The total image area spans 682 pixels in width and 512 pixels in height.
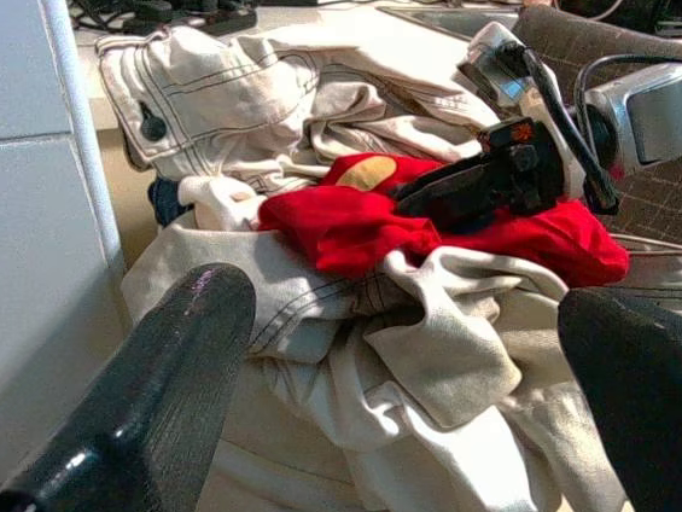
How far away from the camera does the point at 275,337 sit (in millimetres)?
259

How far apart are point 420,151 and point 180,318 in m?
0.373

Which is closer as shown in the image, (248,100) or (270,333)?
(270,333)

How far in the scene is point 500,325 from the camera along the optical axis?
11.57 inches

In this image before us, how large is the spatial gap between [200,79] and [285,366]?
0.195 meters

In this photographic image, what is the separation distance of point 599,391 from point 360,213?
0.602ft

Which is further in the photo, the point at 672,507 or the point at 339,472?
the point at 339,472

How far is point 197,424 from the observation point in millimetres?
74

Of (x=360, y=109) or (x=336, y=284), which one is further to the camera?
(x=360, y=109)

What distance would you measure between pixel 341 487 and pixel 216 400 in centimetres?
24.0

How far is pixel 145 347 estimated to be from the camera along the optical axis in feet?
0.224

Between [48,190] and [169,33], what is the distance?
12.6cm

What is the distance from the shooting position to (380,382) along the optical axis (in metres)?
0.255

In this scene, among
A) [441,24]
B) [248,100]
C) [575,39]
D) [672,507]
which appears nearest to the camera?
[672,507]

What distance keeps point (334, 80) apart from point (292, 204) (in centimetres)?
17.1

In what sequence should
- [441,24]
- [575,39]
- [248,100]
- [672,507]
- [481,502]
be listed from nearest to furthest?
[672,507], [481,502], [248,100], [575,39], [441,24]

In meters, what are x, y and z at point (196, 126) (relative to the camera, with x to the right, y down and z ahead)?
(-0.101, -0.090, 0.342)

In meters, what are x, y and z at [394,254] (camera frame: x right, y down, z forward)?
(0.027, -0.001, 0.243)

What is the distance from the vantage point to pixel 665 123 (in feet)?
0.926

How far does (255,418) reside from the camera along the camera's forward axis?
0.299m

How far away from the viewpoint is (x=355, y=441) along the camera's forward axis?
0.866ft

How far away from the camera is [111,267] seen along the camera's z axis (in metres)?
0.340

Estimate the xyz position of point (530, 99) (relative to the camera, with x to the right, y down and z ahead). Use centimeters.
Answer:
(10.4, -8.6, 26.2)
